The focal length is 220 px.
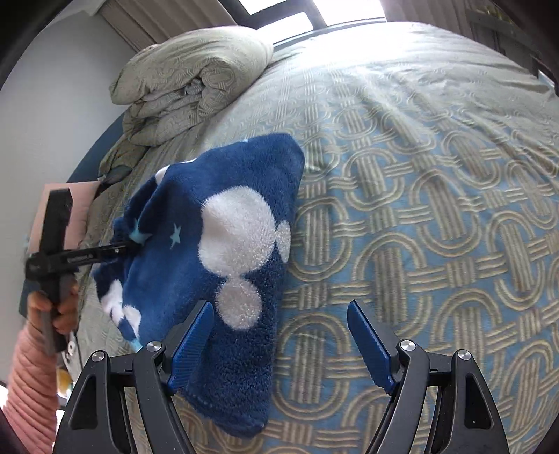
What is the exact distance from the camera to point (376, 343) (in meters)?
0.08

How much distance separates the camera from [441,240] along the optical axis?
13.8cm

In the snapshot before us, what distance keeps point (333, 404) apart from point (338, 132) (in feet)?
1.01

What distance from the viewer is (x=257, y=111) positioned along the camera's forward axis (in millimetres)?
450

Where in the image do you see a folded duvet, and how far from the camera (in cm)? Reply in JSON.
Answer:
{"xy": [189, 80], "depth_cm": 49.9}

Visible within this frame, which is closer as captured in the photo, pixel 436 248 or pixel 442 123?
pixel 436 248

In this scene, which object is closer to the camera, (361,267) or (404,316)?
(404,316)

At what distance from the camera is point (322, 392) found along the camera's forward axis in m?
0.13

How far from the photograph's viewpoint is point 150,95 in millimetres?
558

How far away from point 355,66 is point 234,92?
0.38 meters

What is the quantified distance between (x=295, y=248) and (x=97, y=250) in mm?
186

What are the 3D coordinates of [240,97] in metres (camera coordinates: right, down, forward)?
(-0.131, -0.481, 0.576)

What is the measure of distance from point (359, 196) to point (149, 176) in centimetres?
71.1

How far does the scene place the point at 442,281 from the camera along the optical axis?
0.12 m

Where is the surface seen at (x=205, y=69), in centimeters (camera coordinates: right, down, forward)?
(-23.1, -53.6, 46.4)

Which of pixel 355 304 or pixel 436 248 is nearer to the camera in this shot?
pixel 355 304

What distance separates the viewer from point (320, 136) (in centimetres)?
27.7

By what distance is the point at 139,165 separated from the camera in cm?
77.6

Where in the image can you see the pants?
[238,224]
